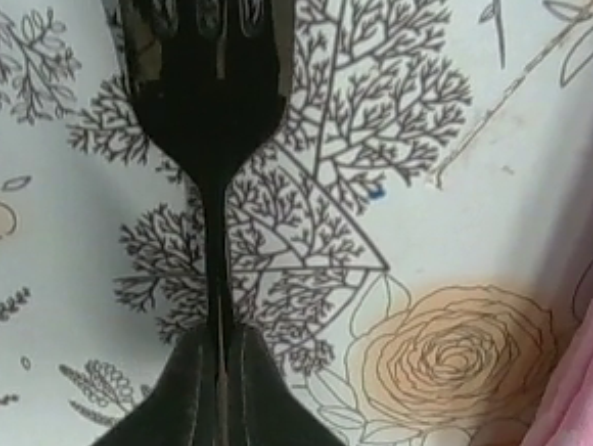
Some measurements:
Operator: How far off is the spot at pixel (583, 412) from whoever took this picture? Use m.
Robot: 0.138 m
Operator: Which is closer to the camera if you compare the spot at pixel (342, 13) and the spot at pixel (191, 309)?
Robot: the spot at pixel (342, 13)
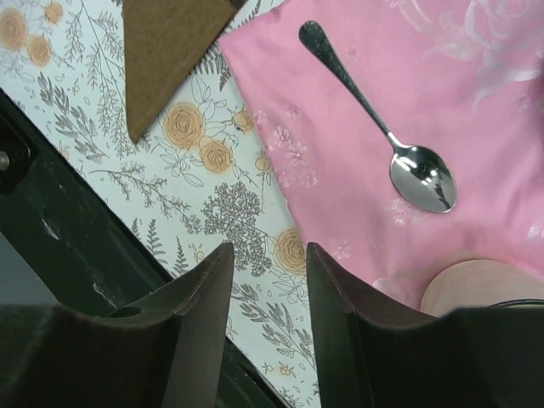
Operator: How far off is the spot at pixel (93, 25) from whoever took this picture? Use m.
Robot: 0.305 m
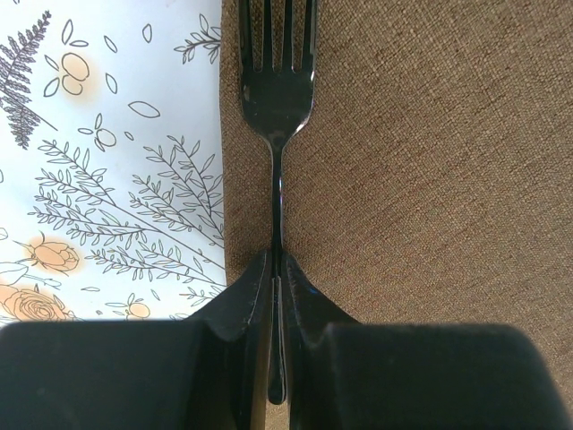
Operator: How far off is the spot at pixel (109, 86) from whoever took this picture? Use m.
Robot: 0.117 m
